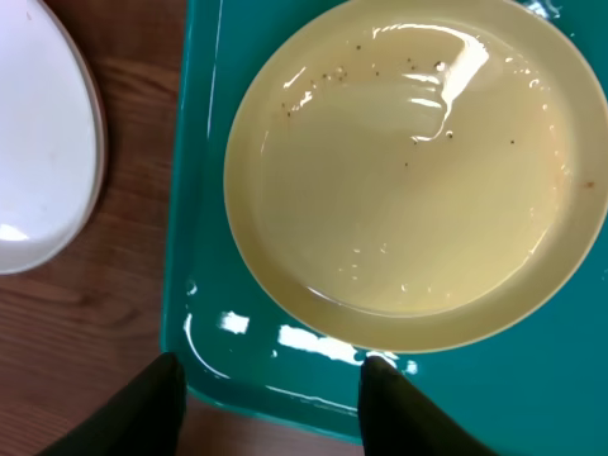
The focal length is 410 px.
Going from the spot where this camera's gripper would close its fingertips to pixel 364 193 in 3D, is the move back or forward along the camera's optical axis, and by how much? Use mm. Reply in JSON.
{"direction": "forward", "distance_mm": 141}

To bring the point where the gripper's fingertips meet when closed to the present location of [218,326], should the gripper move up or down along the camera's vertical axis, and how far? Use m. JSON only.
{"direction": "down", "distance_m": 0.032}

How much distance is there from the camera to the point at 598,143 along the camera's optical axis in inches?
8.26

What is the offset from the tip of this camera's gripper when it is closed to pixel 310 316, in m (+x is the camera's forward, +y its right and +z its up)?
(0.156, 0.012, -0.019)

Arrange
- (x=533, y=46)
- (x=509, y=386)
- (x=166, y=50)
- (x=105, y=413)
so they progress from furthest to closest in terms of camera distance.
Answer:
1. (x=509, y=386)
2. (x=166, y=50)
3. (x=533, y=46)
4. (x=105, y=413)

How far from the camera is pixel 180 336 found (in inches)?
10.87

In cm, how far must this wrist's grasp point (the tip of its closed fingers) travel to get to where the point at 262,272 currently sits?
15.1

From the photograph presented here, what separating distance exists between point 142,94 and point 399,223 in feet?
0.55

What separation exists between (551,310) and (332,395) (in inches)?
5.68

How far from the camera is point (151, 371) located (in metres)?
0.08

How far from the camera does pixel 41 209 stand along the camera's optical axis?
0.26m

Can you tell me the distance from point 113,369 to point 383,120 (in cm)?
25.9

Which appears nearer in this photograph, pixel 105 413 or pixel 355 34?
pixel 105 413

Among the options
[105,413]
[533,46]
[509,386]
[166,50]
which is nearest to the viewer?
[105,413]

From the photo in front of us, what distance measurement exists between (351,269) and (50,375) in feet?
0.83

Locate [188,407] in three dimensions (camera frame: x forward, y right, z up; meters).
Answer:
(0.301, -0.087, -0.134)

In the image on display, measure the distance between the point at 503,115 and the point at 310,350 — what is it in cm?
17.7

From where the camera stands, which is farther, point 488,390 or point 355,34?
point 488,390

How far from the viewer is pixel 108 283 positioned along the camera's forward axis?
27.7 centimetres

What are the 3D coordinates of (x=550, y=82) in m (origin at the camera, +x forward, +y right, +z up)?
(0.204, 0.116, 0.069)

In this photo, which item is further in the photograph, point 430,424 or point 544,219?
point 544,219

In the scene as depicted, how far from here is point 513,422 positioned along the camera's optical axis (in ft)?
0.90

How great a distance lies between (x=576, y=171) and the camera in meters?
0.22

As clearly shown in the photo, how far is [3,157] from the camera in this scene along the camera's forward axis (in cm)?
25.2

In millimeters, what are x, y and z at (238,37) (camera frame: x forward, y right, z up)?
(219, -35, 103)

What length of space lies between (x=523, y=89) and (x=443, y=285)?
0.11 meters

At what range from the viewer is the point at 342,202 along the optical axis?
9.40 inches
